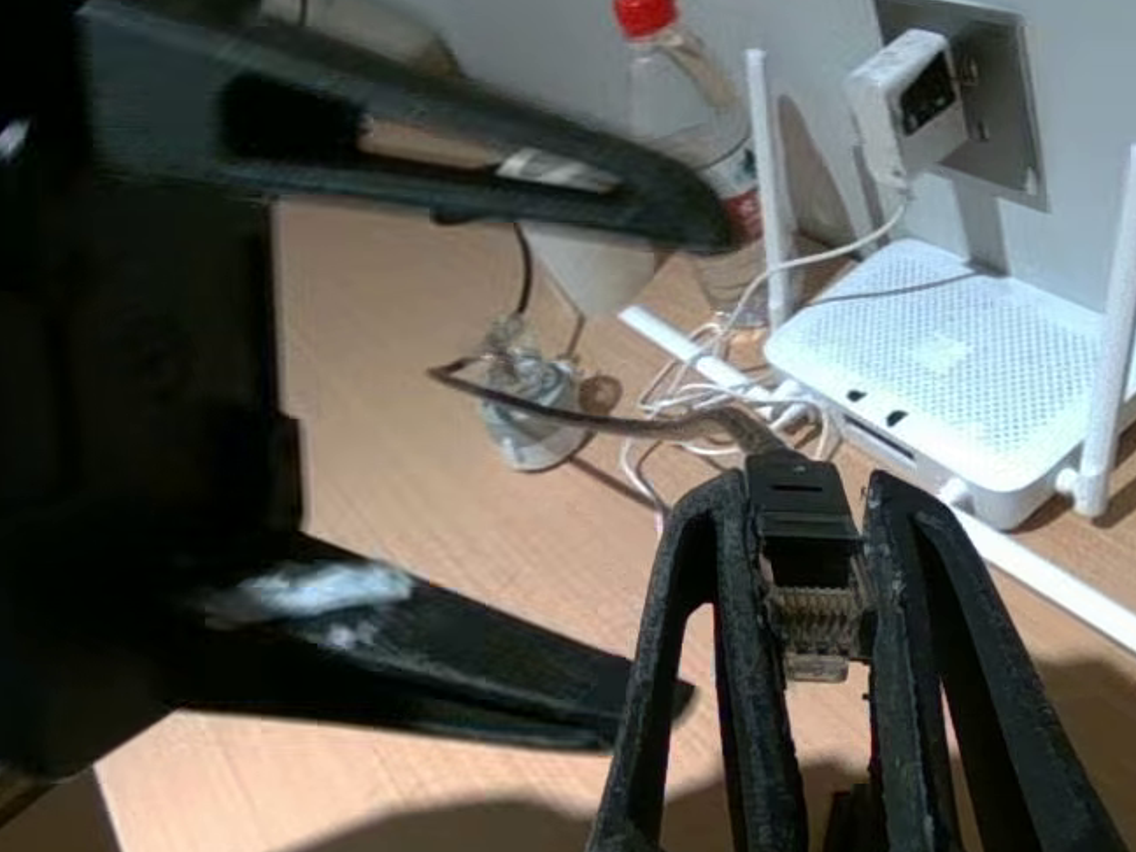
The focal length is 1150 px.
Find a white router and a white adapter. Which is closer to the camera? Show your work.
White router: pixel (956, 358), depth: about 58.8 cm
White adapter: pixel (900, 86), depth: about 52.4 cm
Depths: 52.4 < 58.8
Closer: white adapter
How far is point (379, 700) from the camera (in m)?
0.169
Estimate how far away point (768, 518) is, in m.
0.119
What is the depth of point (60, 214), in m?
0.142
